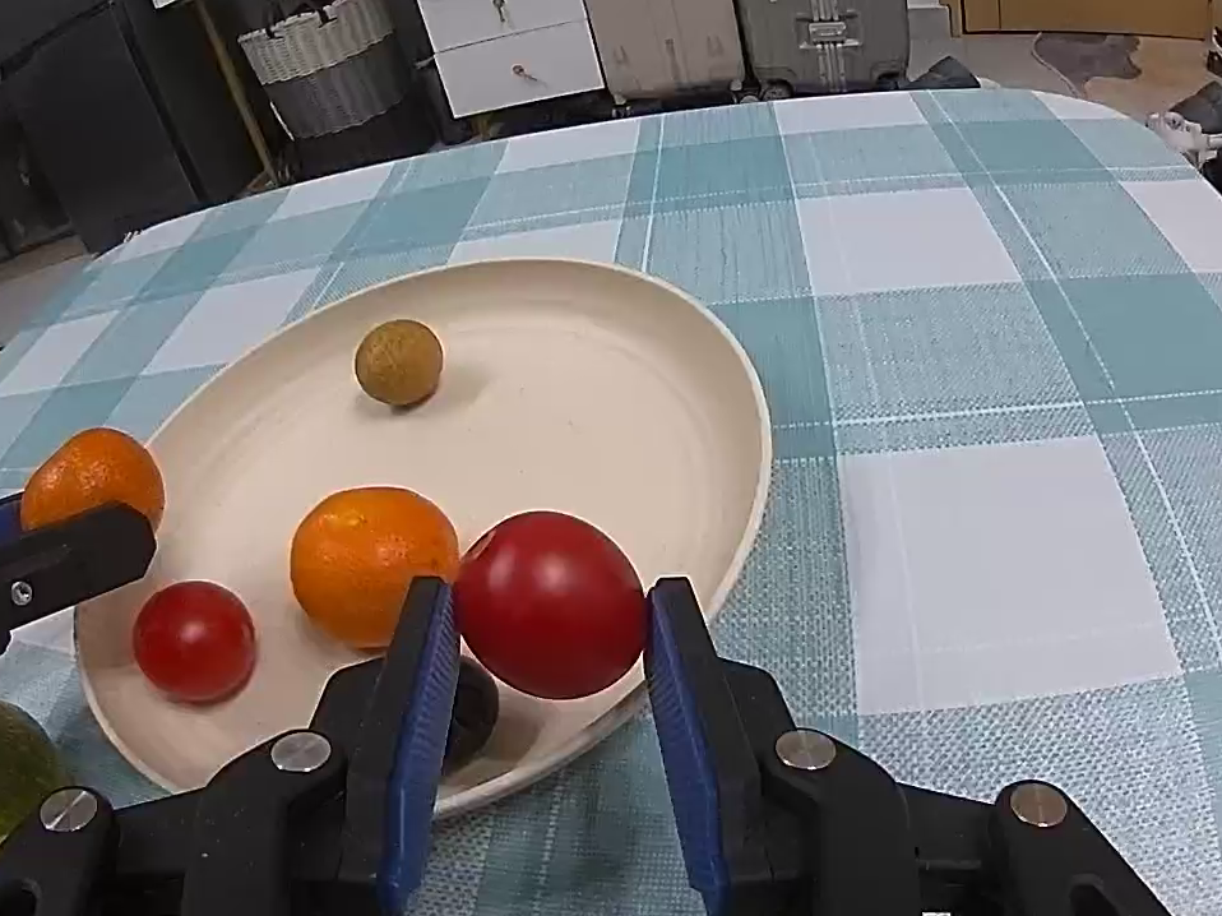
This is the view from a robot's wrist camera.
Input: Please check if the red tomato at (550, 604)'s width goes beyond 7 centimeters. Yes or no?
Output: no
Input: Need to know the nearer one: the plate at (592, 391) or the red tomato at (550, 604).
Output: red tomato
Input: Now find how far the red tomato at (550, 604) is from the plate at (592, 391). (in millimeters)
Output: 133
